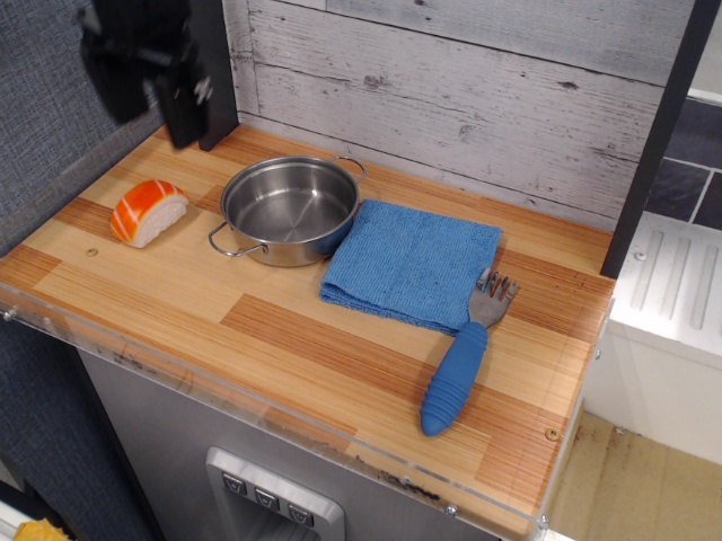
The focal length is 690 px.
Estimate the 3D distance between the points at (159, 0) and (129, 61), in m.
0.043
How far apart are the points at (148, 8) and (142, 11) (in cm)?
0.4
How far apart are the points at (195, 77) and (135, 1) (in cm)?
5.0
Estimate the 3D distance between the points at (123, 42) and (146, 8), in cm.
2.3
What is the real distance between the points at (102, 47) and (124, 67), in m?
0.021
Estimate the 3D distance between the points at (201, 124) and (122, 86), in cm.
6.0
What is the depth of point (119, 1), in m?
0.365
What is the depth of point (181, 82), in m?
0.385
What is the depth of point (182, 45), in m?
0.376
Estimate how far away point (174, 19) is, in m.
0.398
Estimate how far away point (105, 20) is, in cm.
38.3
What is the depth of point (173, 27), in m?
0.393
